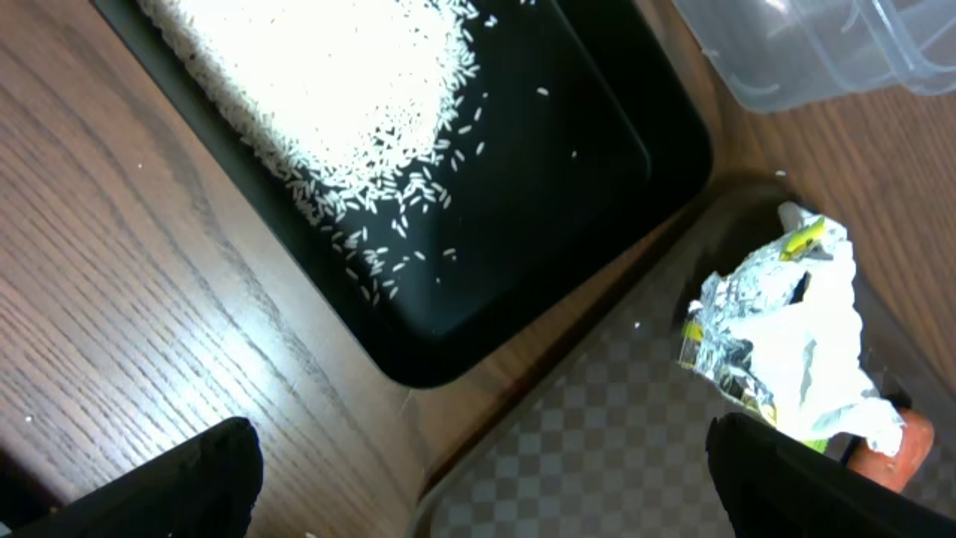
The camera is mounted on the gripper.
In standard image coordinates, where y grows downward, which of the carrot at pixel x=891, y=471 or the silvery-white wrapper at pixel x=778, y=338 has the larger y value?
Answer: The carrot
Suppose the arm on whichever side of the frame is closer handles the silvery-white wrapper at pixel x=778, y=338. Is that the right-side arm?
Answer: Yes
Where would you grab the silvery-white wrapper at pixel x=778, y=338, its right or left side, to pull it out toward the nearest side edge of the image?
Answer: Right
